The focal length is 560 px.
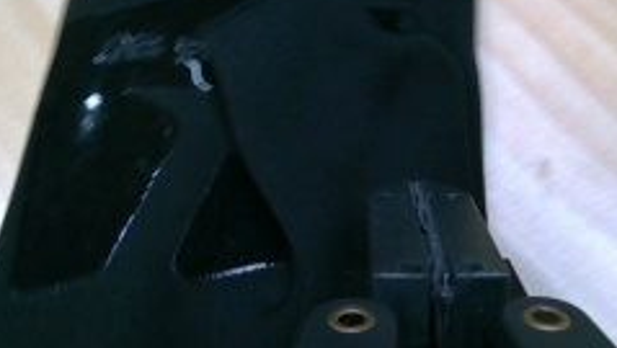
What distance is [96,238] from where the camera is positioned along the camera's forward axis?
108 mm

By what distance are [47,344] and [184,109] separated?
0.169 ft

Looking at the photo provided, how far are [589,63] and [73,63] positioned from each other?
121mm

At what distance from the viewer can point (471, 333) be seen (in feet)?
0.234

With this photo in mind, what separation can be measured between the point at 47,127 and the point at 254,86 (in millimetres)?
45

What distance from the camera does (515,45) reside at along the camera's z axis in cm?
13.5

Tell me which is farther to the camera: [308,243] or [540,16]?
[540,16]

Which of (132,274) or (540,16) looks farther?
(540,16)

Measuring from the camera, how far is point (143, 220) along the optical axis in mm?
109

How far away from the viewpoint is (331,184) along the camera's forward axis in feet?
0.356

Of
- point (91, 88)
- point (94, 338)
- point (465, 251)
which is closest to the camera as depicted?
point (465, 251)

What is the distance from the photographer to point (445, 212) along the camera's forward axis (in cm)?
8.8

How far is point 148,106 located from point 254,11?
0.034 metres

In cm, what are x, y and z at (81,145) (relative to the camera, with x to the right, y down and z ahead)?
(-4.6, -0.6, 12.0)

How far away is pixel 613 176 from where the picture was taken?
119 mm

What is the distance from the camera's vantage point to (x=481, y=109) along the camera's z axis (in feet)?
0.404

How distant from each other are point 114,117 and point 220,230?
0.036 meters

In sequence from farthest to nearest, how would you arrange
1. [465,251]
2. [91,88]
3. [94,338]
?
[91,88] > [94,338] > [465,251]

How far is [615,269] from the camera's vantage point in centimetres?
11.2

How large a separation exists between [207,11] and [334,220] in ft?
0.209

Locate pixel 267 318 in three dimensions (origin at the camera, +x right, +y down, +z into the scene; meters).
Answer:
(-0.007, 0.025, 0.098)

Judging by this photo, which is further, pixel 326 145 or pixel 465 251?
pixel 326 145

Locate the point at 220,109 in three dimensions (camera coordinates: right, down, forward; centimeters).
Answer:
(-1.8, -1.4, 12.1)
